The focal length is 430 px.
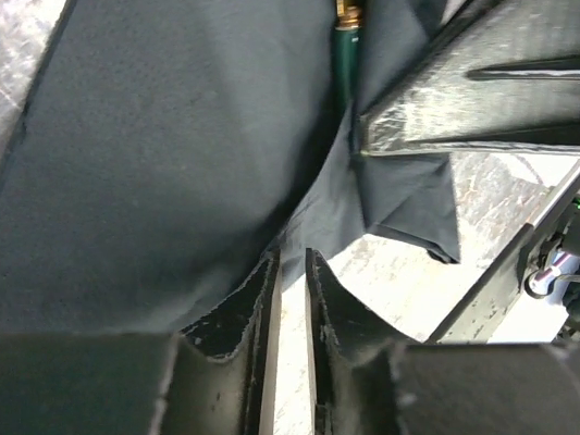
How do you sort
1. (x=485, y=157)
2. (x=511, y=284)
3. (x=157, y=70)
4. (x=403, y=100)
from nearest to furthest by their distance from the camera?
(x=157, y=70)
(x=403, y=100)
(x=485, y=157)
(x=511, y=284)

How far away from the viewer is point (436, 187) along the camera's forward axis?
0.490ft

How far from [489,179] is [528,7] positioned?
0.190m

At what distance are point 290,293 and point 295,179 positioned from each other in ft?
0.167

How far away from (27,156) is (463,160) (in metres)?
0.220

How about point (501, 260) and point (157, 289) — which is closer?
point (157, 289)

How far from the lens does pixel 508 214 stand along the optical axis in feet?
1.141

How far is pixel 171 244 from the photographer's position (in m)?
0.126

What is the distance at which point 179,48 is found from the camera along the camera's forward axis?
10.4 cm

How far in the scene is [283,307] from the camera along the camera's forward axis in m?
0.177

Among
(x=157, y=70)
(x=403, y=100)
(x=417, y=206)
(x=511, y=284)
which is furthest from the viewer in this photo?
(x=511, y=284)

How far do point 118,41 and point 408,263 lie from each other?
0.649ft

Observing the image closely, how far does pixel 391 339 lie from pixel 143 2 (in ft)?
0.291

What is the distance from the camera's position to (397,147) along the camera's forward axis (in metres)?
0.135

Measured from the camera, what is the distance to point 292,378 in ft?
0.678

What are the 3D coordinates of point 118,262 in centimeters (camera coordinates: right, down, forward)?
(-4.7, 1.2, 11.7)

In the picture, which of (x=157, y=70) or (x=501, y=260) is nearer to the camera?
(x=157, y=70)

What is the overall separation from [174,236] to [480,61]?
0.103 m

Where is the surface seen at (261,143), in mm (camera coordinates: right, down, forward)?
(-9, -23, 134)

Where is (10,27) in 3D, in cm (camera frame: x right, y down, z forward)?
(-5.3, -3.6, 8.0)

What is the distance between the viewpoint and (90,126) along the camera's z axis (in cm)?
9.8

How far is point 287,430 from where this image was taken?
225 mm

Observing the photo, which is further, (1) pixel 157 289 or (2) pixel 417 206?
(2) pixel 417 206
